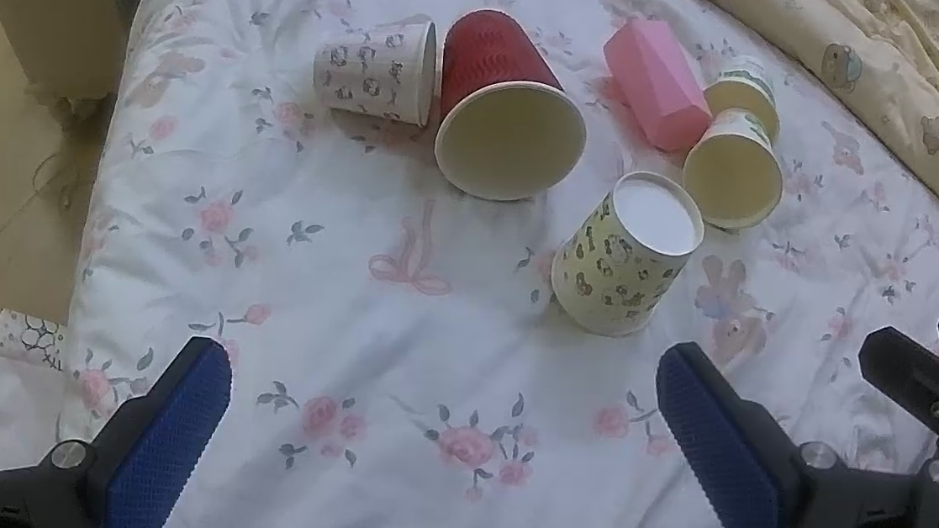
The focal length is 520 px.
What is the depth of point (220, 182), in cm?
28.8
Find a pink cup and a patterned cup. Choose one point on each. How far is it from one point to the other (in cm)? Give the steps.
Pink cup: pixel (651, 66), depth ≈ 35.9 cm
Patterned cup: pixel (609, 279), depth ≈ 24.9 cm
Gap across the image ≈ 15.8 cm
Depth gap = 35.9 - 24.9 = 11.0 cm
Distance = sqrt(gap across the image^2 + depth gap^2) = sqrt(15.8^2 + 11.0^2) = 19.3 cm
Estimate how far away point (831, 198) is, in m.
0.355
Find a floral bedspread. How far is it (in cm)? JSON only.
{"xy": [440, 491], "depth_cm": 20.5}
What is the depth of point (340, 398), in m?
0.226
